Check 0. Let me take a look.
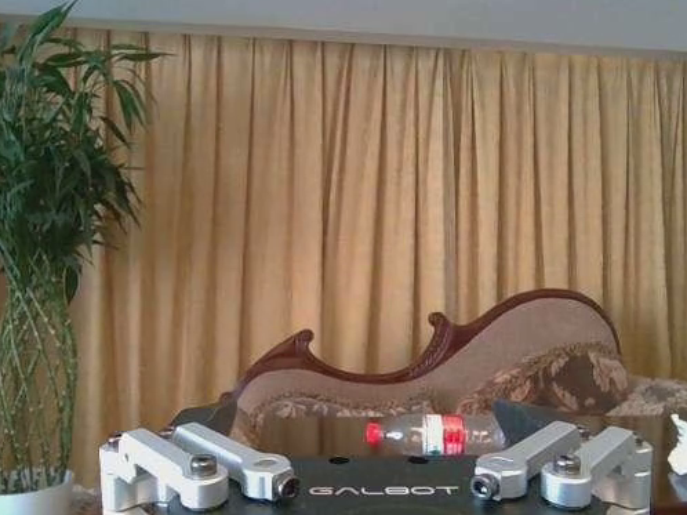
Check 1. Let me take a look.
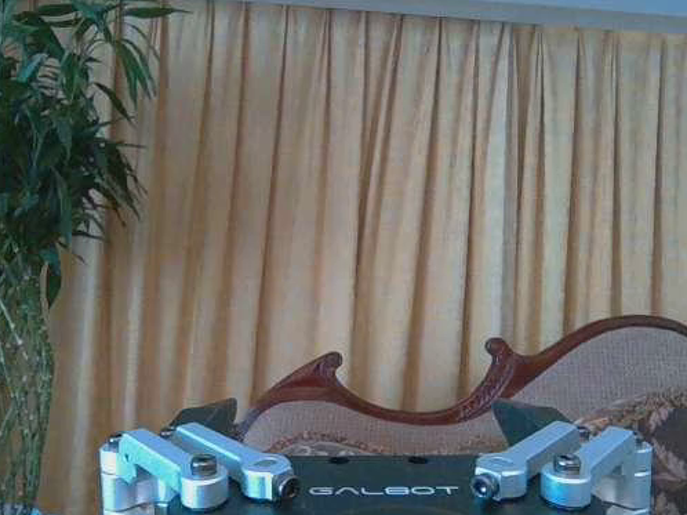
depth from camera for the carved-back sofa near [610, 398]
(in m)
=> About 1.75 metres
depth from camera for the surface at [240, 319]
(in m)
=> About 2.34 metres
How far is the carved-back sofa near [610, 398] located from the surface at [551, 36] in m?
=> About 1.65 metres
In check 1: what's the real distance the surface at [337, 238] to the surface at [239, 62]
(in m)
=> About 0.88 metres
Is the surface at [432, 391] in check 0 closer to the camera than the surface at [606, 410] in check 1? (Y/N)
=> N
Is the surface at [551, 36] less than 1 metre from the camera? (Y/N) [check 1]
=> N
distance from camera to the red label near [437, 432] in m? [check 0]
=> About 0.81 metres
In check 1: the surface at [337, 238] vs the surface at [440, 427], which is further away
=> The surface at [337, 238]
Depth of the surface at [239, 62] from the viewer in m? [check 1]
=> About 2.42 metres
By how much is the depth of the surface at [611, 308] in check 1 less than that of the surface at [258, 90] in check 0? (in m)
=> 0.42 metres
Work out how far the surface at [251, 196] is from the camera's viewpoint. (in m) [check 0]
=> About 2.81 metres
